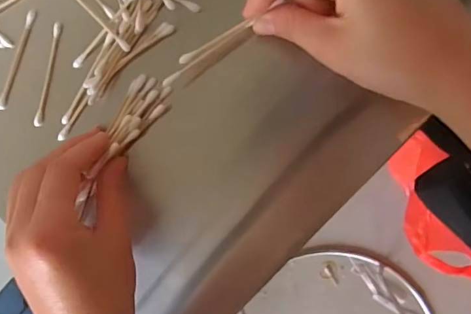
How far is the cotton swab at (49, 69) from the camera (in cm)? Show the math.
Endpoints: (59, 23), (37, 127)
Physical size ≈ 7.3 cm
Size in the image = √((59 - 37)² + (127 - 23)²) = 106 px
Focal length ≈ 470 px
Depth = focal length · physical size / size in the image = 470 · 7.3 / 106 = 32.4 cm
